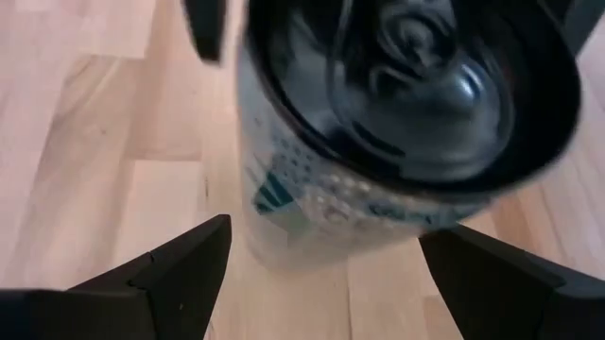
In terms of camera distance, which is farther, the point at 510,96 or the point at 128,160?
the point at 128,160

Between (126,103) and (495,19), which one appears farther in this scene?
(126,103)

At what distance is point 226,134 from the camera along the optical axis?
8.18 inches

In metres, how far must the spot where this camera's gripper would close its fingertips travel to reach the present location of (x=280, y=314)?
0.091

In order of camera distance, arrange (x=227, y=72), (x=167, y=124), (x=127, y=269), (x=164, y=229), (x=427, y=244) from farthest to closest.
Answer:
(x=227, y=72)
(x=167, y=124)
(x=164, y=229)
(x=427, y=244)
(x=127, y=269)

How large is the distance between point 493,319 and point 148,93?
0.727ft

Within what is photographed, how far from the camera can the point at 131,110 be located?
202mm

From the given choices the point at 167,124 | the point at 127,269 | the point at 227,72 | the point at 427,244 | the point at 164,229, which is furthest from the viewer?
the point at 227,72

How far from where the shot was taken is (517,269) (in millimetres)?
65

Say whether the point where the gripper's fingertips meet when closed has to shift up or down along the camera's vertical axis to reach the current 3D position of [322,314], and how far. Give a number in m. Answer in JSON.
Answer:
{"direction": "down", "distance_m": 0.063}

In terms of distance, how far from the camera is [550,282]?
5.9 cm

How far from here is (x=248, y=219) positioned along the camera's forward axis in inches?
7.43

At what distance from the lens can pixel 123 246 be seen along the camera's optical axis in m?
0.171

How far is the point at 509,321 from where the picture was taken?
68 mm

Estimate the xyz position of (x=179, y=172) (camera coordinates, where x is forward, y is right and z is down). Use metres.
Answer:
(0.192, -0.076, 0.000)

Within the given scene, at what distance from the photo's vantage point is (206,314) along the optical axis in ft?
0.284

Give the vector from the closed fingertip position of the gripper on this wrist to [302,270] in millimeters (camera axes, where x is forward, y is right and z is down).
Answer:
(74, -10, 40)

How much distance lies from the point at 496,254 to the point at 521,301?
1.1 cm

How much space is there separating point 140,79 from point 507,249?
8.96 inches

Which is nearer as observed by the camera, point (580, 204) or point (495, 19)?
point (495, 19)

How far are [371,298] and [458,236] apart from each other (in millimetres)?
114

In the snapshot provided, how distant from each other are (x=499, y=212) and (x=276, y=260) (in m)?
0.165

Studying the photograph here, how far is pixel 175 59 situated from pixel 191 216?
119 millimetres

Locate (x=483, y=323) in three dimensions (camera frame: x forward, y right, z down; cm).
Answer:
(7.6, 4.5, 3.8)

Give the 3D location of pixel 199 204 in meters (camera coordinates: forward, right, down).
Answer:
(0.187, -0.062, 0.020)

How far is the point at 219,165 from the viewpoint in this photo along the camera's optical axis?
19.9 cm

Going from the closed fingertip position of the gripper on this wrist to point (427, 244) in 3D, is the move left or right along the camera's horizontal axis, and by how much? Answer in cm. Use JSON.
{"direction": "right", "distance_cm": 3.2}
